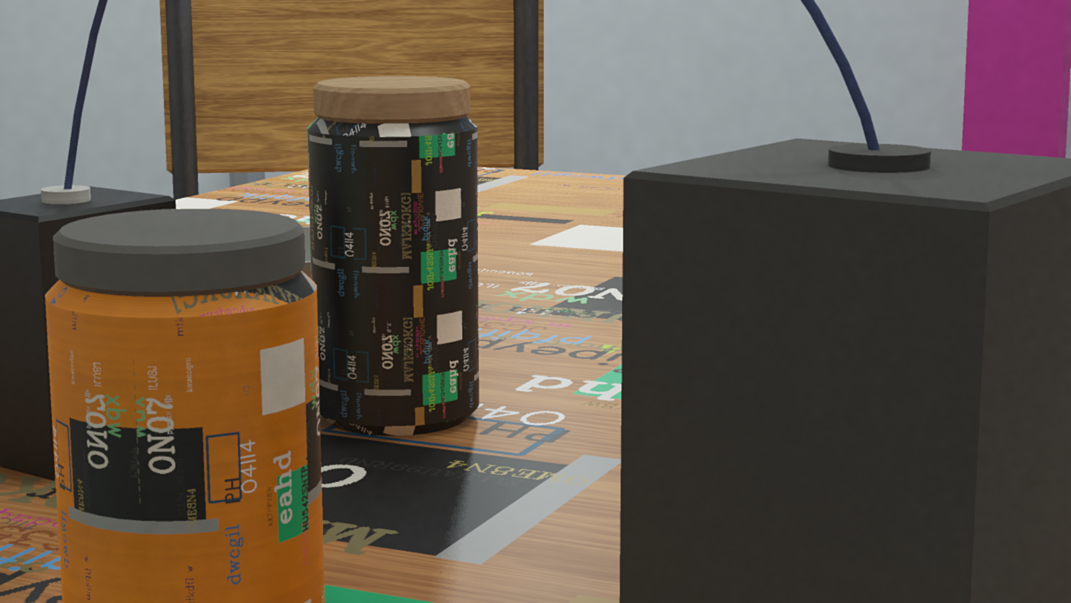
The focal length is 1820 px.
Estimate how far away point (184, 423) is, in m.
0.530
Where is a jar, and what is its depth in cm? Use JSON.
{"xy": [186, 409], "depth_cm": 53.0}
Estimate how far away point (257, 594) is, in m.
0.550
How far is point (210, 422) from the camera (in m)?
0.532
